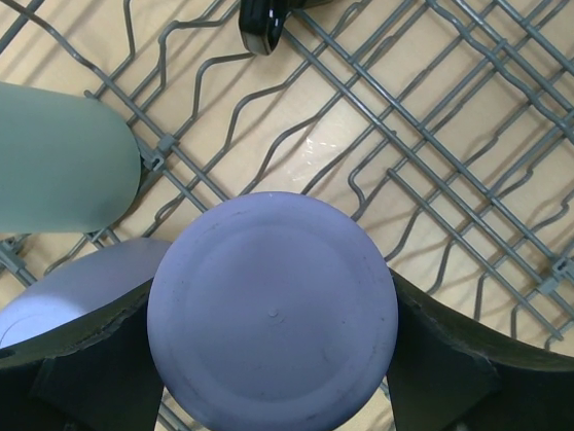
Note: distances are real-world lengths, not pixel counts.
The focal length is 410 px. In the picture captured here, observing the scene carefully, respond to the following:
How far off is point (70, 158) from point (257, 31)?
0.111 meters

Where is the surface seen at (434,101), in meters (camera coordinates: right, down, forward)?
(0.092, -0.071, 0.252)

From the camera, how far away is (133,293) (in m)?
0.120

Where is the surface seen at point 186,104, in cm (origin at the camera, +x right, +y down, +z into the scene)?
(-6.5, -7.2, 26.6)

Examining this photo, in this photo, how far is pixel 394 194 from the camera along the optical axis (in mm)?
258

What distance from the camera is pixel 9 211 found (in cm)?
17.6

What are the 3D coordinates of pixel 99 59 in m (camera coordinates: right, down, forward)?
(-0.124, -0.103, 0.270)

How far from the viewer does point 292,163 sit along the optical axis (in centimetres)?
26.2

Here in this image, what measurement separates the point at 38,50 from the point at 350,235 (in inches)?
10.83

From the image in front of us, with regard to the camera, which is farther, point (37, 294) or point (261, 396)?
point (37, 294)

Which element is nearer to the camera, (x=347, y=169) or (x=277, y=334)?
(x=277, y=334)

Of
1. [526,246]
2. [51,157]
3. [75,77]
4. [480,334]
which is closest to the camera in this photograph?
[480,334]

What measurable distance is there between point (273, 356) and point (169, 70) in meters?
0.226

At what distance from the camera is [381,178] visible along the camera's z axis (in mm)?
258

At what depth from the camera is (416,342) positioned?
9.4cm

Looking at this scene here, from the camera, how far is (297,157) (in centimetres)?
26.2

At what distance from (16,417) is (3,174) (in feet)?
0.431

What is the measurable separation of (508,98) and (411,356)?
0.212m

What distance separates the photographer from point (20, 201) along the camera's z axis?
17.7 centimetres

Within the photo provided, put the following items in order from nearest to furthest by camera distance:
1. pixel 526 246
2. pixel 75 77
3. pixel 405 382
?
1. pixel 405 382
2. pixel 526 246
3. pixel 75 77

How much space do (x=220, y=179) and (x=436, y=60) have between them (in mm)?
154

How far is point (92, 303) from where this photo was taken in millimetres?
164

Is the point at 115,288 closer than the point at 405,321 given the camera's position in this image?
No
